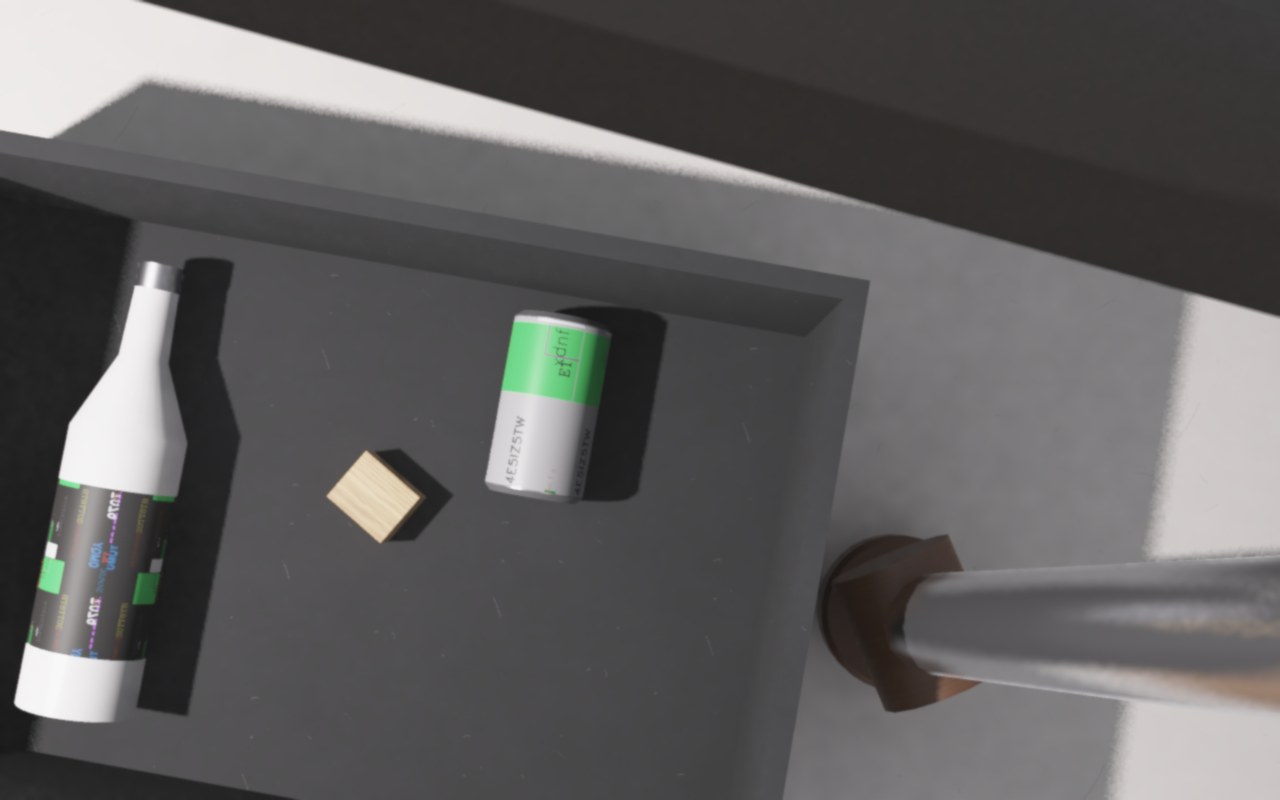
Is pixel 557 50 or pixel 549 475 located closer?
pixel 549 475

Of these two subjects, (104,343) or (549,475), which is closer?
(549,475)

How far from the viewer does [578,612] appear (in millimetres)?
1058

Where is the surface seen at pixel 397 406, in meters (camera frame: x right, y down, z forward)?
(-0.169, 0.005, 1.067)

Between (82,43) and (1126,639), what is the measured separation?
0.830m

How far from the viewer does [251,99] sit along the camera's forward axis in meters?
1.084

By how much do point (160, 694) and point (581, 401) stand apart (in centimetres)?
35.9

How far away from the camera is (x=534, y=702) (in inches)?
41.54

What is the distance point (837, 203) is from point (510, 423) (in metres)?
0.280

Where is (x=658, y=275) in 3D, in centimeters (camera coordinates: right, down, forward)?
(1.1, -7.2, 88.7)

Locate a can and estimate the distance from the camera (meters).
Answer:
[548, 406], 1.000 meters

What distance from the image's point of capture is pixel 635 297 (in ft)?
3.319

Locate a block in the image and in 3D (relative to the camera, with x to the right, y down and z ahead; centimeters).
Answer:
[376,496], at (-17.8, 6.5, 103.6)

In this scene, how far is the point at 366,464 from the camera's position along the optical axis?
1038mm

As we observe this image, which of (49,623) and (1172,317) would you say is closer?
(49,623)

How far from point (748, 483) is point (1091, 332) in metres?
0.262

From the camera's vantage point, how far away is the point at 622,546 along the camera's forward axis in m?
1.061

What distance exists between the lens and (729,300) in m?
0.943

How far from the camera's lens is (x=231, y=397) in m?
1.069
